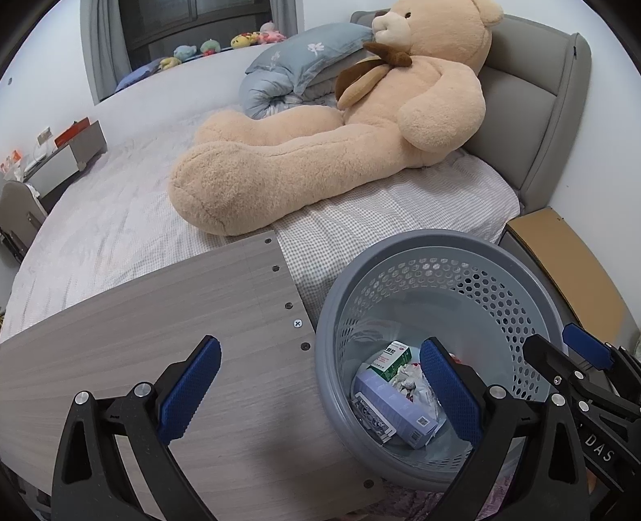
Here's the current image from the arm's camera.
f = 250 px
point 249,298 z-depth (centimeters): 25
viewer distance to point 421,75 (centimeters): 48
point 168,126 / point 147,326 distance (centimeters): 153
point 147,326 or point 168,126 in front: point 147,326
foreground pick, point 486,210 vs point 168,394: point 168,394
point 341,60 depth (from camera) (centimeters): 77
